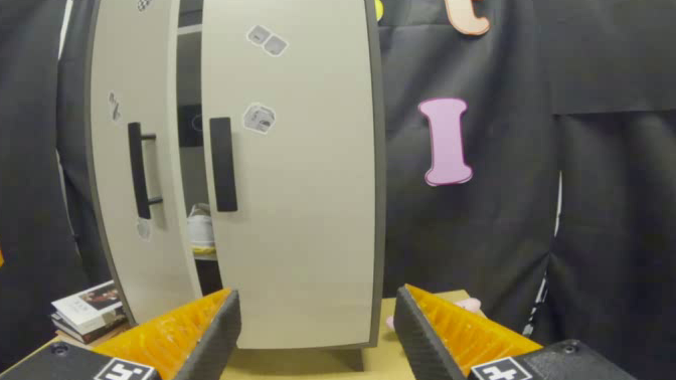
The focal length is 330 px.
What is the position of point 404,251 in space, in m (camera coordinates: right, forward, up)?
(0.228, 1.061, -0.239)

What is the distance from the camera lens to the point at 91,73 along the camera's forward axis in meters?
0.41

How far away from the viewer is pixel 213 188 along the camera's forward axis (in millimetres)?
422

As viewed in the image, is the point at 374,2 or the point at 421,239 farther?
the point at 421,239

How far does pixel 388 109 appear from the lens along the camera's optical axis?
101.8cm

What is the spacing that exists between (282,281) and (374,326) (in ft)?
0.67

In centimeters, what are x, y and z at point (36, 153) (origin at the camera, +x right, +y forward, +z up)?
(-111.8, 79.8, 13.2)

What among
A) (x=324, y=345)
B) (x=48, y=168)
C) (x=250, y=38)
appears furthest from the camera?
(x=48, y=168)

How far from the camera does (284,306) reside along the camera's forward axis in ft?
1.65

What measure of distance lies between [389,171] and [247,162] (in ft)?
2.18

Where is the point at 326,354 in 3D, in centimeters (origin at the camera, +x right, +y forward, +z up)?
(-1.8, 65.6, -43.2)

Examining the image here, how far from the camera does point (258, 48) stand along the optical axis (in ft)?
1.34

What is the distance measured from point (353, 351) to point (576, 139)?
0.99m

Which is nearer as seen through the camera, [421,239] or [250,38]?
[250,38]

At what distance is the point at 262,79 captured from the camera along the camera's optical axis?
418mm

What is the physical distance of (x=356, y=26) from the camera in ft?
1.40

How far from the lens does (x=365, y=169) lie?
18.83 inches

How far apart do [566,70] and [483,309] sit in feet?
3.37

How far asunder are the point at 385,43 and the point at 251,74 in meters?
0.75

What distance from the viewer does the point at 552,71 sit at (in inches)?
34.98

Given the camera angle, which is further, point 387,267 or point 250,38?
point 387,267

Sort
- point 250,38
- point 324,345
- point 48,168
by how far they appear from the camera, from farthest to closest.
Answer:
point 48,168 → point 324,345 → point 250,38

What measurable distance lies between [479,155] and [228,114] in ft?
2.82
